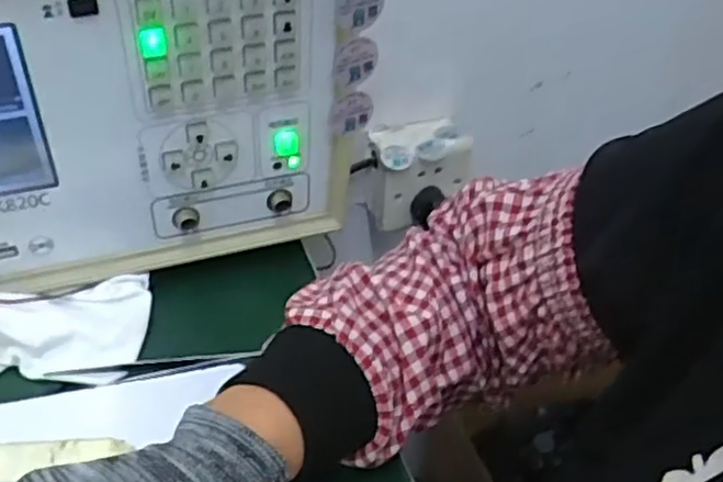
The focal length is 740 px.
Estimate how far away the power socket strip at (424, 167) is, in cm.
68.5
